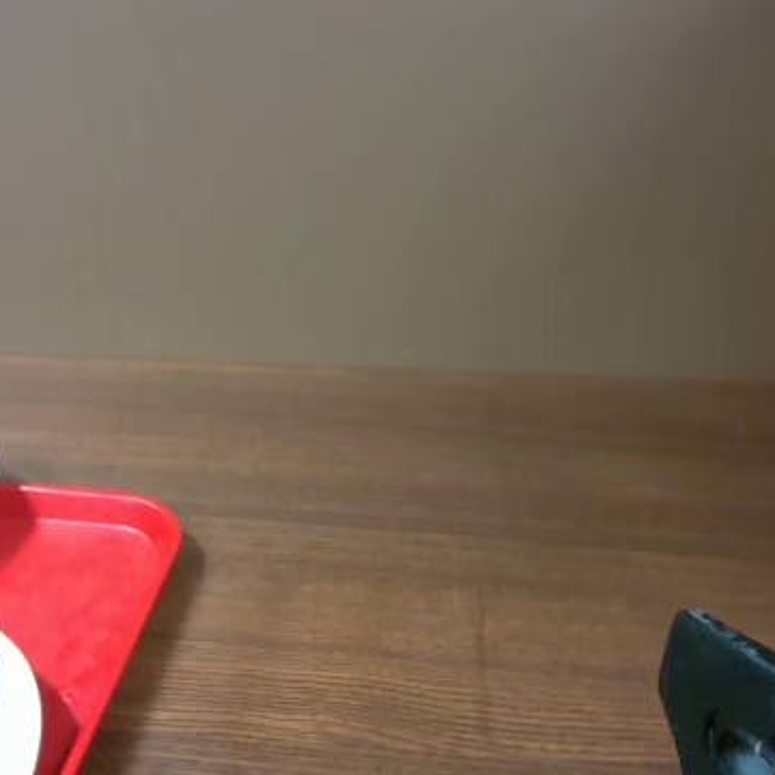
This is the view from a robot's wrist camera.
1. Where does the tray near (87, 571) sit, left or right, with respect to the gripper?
left
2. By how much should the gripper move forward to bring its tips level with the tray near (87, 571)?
about 22.4 centimeters
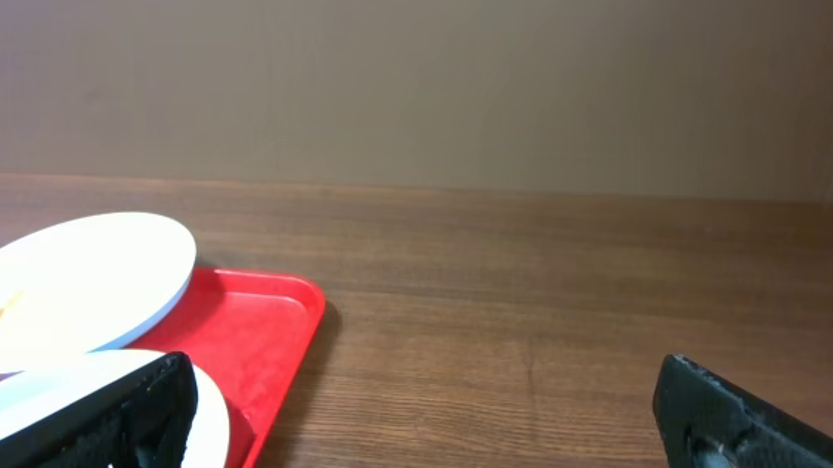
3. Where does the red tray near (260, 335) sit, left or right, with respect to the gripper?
left
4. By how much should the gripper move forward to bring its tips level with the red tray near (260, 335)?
about 21.5 centimeters
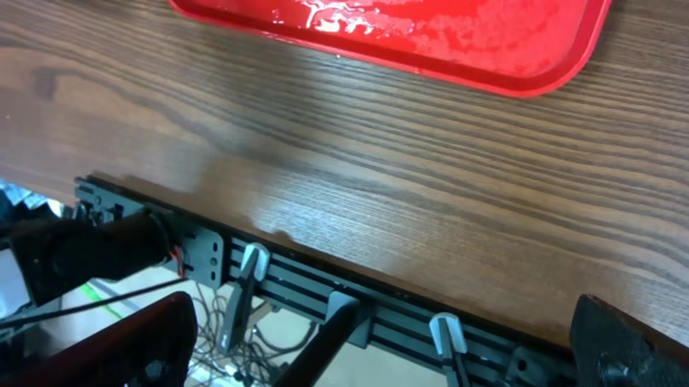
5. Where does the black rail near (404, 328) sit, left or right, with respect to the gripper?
right
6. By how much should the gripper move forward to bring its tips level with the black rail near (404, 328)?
about 20.5 centimeters
